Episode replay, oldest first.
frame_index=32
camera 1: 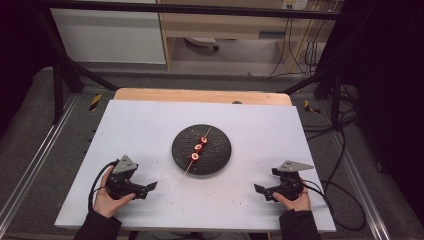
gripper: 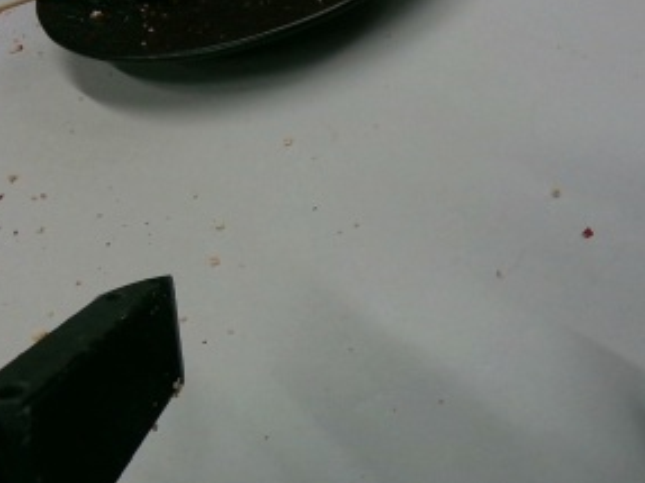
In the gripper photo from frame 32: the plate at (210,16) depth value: 217 millimetres.
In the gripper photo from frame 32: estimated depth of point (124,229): 172 millimetres.
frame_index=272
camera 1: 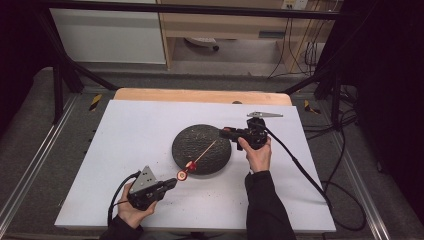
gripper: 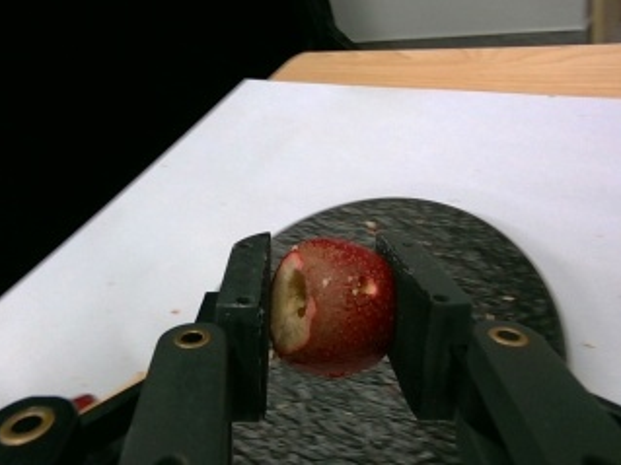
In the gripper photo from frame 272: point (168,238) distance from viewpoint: 413 millimetres.
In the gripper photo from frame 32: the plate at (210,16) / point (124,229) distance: 106 millimetres.
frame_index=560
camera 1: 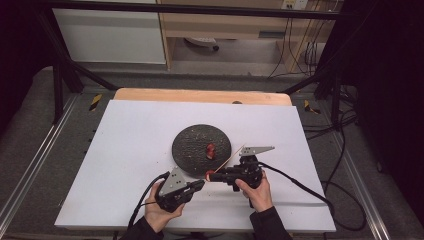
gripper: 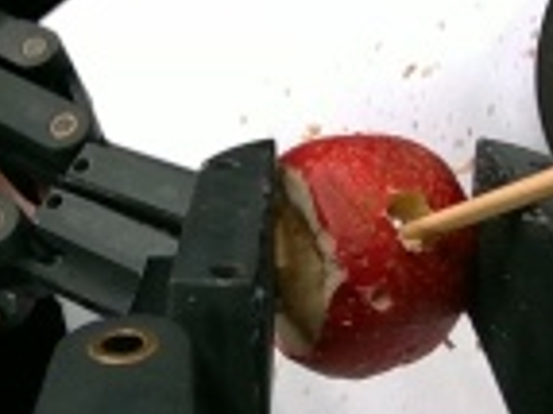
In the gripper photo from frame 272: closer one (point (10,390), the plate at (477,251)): The plate at (477,251).
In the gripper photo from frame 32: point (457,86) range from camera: 170 millimetres.
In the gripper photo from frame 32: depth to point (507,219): 133 millimetres.
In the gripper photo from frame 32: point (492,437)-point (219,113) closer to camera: Point (492,437).
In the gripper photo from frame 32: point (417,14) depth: 201 millimetres.
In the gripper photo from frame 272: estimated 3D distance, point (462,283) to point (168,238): 288 millimetres.
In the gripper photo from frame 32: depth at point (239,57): 216 millimetres.
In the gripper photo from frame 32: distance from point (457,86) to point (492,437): 119 millimetres.
